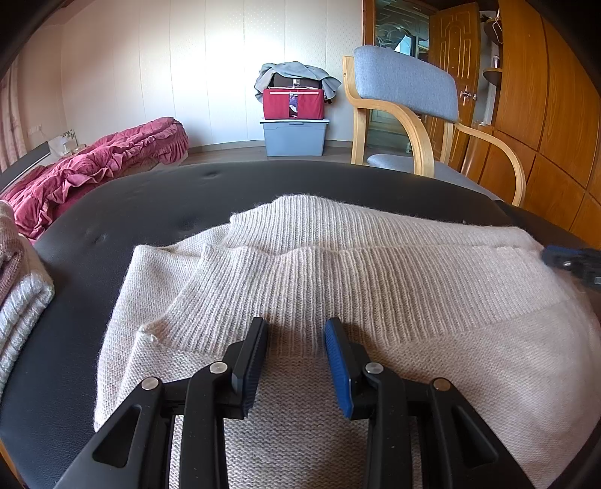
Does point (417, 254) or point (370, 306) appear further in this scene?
point (417, 254)

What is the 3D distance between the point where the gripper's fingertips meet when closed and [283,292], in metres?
0.019

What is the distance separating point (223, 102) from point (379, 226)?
2.366m

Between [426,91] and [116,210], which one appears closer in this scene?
[116,210]

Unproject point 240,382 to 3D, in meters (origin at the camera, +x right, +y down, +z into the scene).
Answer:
(-0.019, 0.040, 0.068)

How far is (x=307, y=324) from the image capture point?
11.6 centimetres

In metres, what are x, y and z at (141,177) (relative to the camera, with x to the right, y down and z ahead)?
(-0.292, -0.158, 0.342)

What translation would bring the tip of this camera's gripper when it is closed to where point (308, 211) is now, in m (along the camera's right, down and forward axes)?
(0.010, -0.075, 0.049)

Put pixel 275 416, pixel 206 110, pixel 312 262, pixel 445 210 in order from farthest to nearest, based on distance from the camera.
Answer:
pixel 206 110 > pixel 445 210 > pixel 312 262 > pixel 275 416

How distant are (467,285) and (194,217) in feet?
0.835

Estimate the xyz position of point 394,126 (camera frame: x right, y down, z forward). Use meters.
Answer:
(1.216, -1.672, 2.313)

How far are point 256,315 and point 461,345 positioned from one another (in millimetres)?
115

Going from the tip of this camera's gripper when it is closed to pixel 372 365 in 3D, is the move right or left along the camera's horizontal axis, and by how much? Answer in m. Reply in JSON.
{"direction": "right", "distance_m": 0.028}

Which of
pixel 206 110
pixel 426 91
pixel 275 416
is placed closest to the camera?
pixel 275 416

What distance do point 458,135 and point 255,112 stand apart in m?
1.877

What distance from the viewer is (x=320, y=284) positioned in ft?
0.428

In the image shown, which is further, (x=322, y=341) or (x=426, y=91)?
(x=426, y=91)

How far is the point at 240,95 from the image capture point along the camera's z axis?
1762mm

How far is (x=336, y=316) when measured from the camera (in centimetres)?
11.7

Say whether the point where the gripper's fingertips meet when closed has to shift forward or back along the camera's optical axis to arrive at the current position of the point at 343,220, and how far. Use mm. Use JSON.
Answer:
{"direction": "forward", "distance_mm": 41}

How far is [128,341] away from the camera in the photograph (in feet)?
0.339

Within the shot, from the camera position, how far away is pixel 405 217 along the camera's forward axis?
183 mm

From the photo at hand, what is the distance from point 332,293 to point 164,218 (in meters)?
0.211

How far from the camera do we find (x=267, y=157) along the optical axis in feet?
6.158

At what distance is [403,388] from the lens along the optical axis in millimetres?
62

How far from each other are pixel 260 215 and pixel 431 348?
0.513ft

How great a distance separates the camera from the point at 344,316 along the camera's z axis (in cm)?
11.7
